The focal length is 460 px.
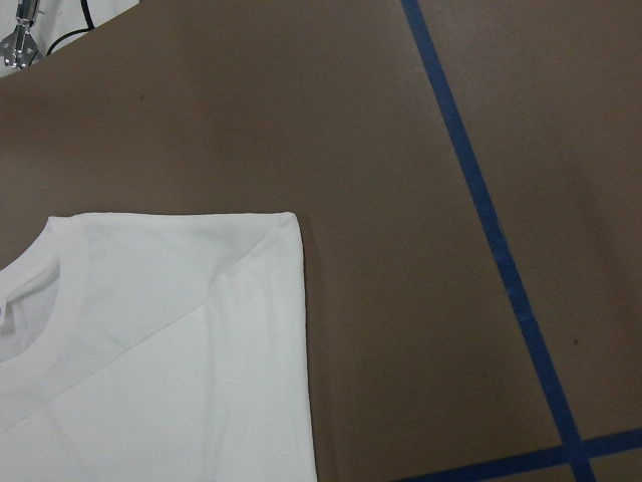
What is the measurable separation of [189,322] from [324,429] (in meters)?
0.119

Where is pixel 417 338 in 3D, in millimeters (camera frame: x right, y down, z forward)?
(60, 62, 291)

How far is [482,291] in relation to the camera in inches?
11.09

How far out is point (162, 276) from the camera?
1.136ft

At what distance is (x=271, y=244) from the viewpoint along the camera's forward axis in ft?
1.059

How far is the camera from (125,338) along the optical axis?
0.344 m

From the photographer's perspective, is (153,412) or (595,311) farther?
(153,412)

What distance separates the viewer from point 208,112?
1.153 ft

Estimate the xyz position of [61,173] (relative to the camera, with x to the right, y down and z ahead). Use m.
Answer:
(-0.219, -0.056, 0.389)

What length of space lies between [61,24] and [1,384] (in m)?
0.398

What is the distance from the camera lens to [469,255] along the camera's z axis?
0.938 ft

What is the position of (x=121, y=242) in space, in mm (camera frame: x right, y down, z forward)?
(-156, 2, 362)

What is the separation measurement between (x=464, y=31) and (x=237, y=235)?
0.204m

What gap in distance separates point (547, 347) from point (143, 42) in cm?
36.9

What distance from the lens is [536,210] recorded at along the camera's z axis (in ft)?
0.909

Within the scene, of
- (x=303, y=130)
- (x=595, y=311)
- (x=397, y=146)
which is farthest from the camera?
(x=303, y=130)

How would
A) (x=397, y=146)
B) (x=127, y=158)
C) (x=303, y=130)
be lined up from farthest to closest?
(x=127, y=158), (x=303, y=130), (x=397, y=146)

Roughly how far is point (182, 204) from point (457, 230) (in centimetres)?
20.1

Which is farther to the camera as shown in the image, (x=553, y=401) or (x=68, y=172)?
(x=68, y=172)

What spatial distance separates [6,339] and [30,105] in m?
0.201

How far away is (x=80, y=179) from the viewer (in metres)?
0.382

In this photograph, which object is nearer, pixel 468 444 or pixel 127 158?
pixel 468 444

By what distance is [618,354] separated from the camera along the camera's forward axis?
257 millimetres
